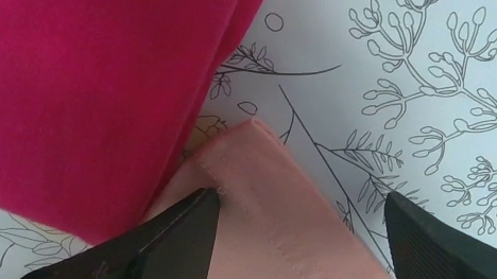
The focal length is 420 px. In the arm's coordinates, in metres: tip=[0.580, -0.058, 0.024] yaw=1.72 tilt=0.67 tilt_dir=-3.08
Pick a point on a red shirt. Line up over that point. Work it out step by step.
Red shirt: at (98, 30)
Spot straight below the gripper: (297, 196)
Offset right in the picture ≈ -0.054 m
Offset up in the picture ≈ 0.057 m
Picture right, in the arm's axes = (cos(yaw), sin(yaw)) = (cos(1.72), sin(1.72)) = (-0.149, 0.989)
Picture up, in the arm's axes = (-sin(yaw), cos(yaw)) = (-0.989, -0.149)
Move = offset right × picture right + offset up × picture up = -0.054 × (-0.149, 0.989) + 0.057 × (-0.989, -0.149) = (-0.048, -0.062) m
New position = tip + move = (0.580, -0.058) + (-0.048, -0.062) = (0.532, -0.120) m
Distance to move = √((-0.048)² + (-0.062)²) = 0.078 m
Already lined up (within 0.02 m)? 0.078 ≥ 0.02, so no
